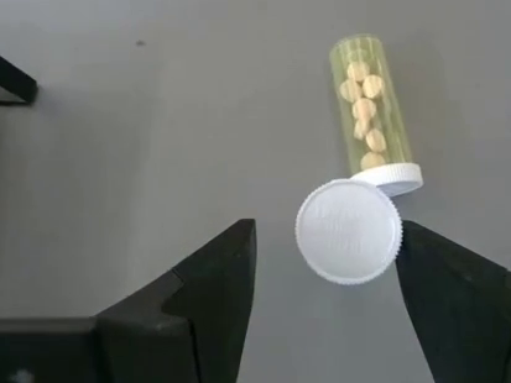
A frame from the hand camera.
If a printed copy of the photo were rotated by 180 degrees once, where would the yellowish bottle seen at (384,167) be, left or right?
left
A horizontal line sweeps up the photo from the bottom edge. Which of the yellowish bottle seen at (384,167) or the white cap seen at (349,225) does it touch first?
the white cap
I want a half-size crop that includes the yellowish bottle seen at (384,167). Which half do I discard, left or right?
left
Of the statements the yellowish bottle seen at (384,167) is nearer or the white cap seen at (349,225) is nearer, regarding closeness to the lens, which one is an error?
the yellowish bottle is nearer
